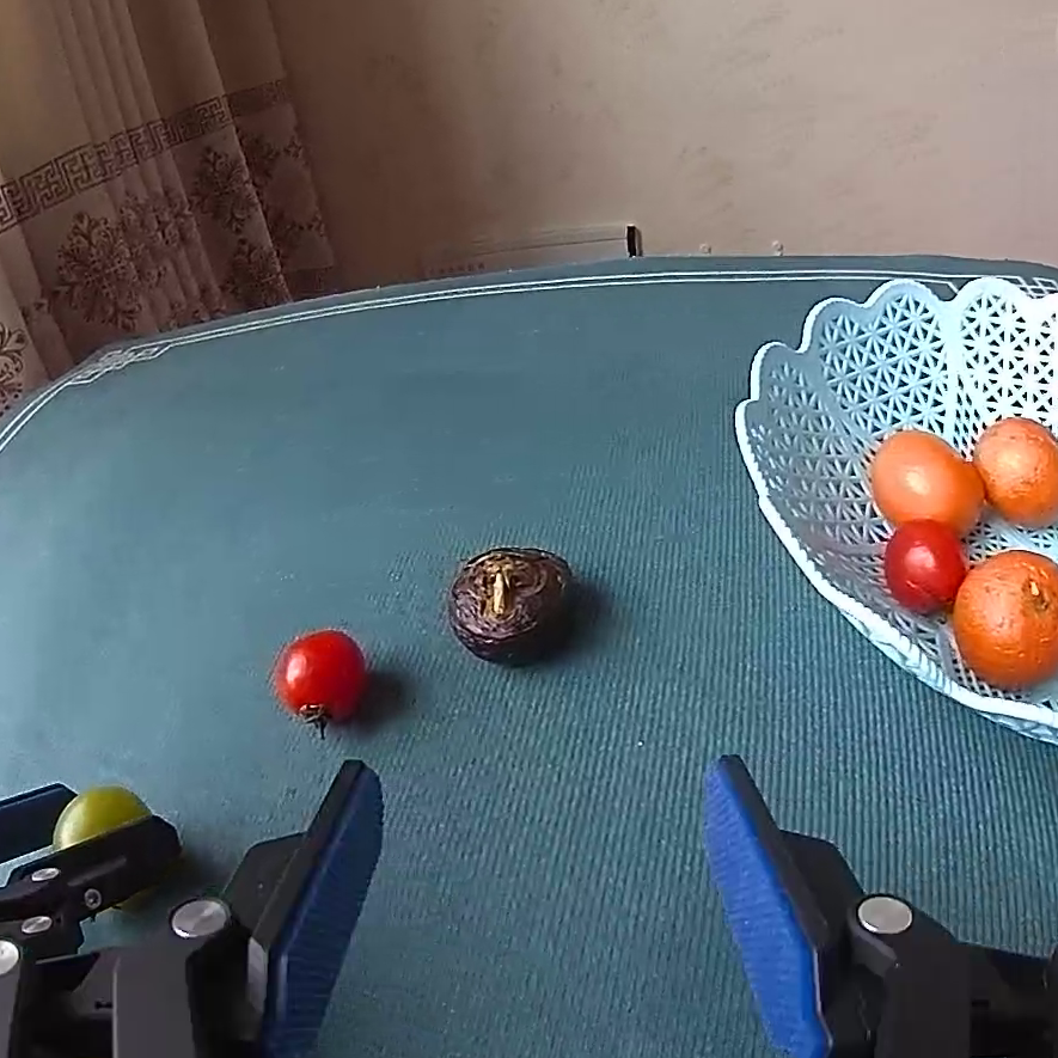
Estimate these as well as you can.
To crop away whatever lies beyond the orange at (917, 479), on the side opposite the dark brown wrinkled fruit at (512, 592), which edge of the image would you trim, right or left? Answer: right
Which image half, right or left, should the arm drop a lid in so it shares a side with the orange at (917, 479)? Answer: right
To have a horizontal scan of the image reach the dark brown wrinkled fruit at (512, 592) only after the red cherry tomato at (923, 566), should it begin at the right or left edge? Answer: right
